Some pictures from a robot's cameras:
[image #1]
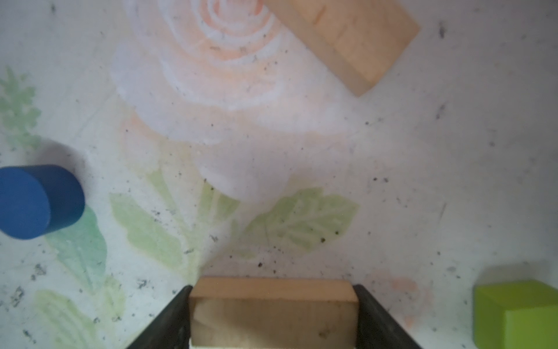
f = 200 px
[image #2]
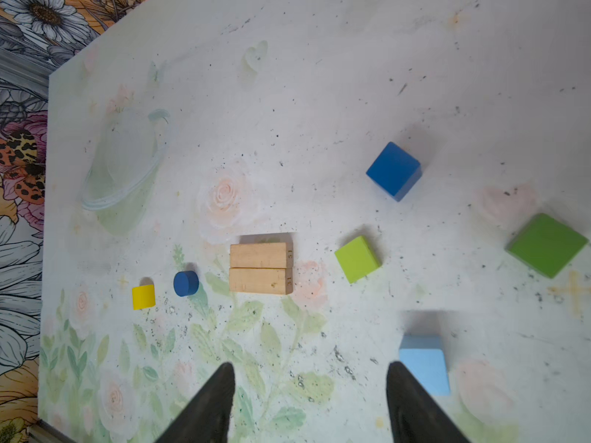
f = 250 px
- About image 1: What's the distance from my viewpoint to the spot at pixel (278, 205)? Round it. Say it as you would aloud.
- Nine centimetres
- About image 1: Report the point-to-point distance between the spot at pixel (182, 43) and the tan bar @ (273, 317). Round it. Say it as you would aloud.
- Twelve centimetres
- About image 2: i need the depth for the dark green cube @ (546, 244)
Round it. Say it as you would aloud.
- Fifteen centimetres
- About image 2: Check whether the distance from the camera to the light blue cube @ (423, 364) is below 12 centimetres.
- No
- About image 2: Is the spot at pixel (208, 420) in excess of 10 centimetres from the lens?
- No
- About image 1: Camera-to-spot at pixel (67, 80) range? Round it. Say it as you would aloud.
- Nine centimetres
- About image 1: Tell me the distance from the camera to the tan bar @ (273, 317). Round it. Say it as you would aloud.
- Eight centimetres
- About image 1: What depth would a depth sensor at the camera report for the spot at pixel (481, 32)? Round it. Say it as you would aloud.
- Eight centimetres
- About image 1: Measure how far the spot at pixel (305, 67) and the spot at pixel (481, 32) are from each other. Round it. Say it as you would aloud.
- Seven centimetres
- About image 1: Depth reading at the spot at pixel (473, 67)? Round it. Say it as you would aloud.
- Eight centimetres
